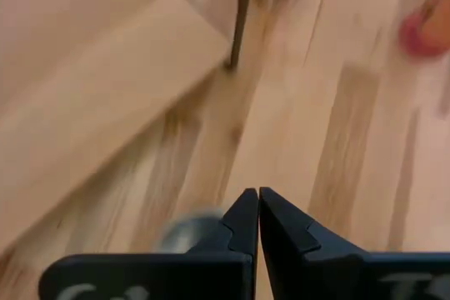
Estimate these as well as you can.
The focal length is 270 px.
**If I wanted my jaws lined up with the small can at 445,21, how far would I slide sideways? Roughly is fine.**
20 centimetres to the right

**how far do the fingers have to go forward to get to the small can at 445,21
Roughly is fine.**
20 centimetres

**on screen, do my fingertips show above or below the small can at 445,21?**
below

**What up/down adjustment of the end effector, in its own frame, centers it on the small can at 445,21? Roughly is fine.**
9 centimetres up

